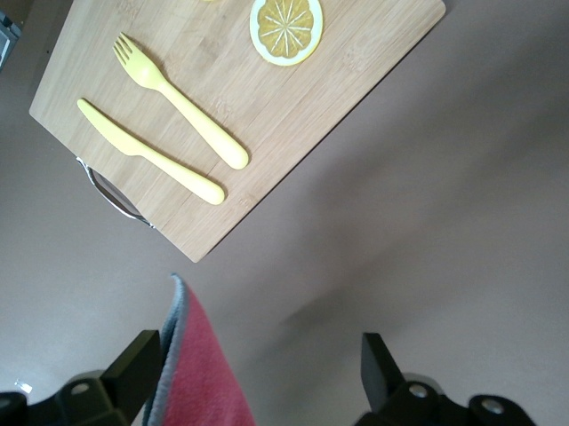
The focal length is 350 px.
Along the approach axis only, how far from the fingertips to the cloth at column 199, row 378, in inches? 0.3 inches.
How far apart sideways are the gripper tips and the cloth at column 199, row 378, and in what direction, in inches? Left 1.3 inches.
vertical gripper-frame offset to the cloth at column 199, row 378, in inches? Down 1.0 inches.
